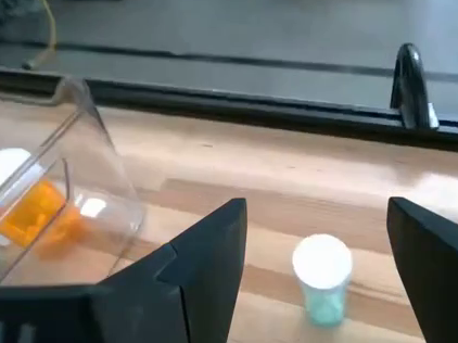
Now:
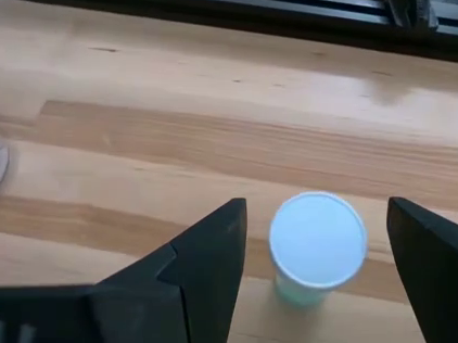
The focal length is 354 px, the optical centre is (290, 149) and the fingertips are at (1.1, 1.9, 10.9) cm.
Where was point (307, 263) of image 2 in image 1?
[317, 272]
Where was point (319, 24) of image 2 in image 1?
[350, 127]
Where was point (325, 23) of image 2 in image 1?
[353, 126]
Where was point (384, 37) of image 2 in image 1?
[401, 135]
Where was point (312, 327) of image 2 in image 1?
out of view
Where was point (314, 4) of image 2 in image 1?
[347, 113]
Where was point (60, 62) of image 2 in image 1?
[175, 153]
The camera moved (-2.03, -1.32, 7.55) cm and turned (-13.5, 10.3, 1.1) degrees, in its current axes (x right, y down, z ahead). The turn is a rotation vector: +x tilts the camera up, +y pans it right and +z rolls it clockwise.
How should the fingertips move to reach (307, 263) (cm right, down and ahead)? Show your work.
Match in image 1: (317, 272)
Lens distortion: small
Without the rotation = (317, 272) rotated by (13.5, -10.3, -1.1) degrees = (255, 184)
Disparity in y = 184 - 263 = -79 px
Pixels from centre = 184 - 149 = 35 px
Depth = (focal length * move down - pixels from centre * move ahead) / disparity = (354 * (-1.32) - 35 * 7.55) / (-79) = (-467.28 - 264.25) / (-79) = -731.53 / (-79) = 9.3 cm
Right of the camera = (x - centre x) * depth / focal length = (307 - 290) * 9.3 / 354 = 0.4 cm
Down from the camera = (y - centre y) * depth / focal length = (263 - 149) * 9.3 / 354 = 3.0 cm
From the fingertips = (right, down, depth) - fingertips = (0.4, 3.0, 9.3) - (1.1, 1.9, 10.9) = (-0.7, 1.1, -1.6) cm
Between the fingers? yes
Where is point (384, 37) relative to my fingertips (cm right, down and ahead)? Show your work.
Match in image 1: (401, 135)
Lens distortion: small
Without the rotation = (401, 135) rotated by (13.5, -10.3, -1.1) degrees = (336, 50)
Disparity in x = 336 - 384 = -48 px
Pixels from centre = 336 - 290 = 46 px
Depth = (focal length * move right - pixels from centre * move ahead) / disparity = (354 * (-2.03) - 46 * 7.55) / (-48) = (-718.62 - 347.3) / (-48) = -1065.92 / (-48) = 22.2 cm
Right of the camera = (x - centre x) * depth / focal length = (384 - 290) * 22.2 / 354 = 5.9 cm
Down from the camera = (y - centre y) * depth / focal length = (37 - 149) * 22.2 / 354 = -7.0 cm
From the fingertips = (right, down, depth) - fingertips = (5.9, -7.0, 22.2) - (1.1, 1.9, 10.9) = (4.8, -8.9, 11.3) cm
Between the fingers? no
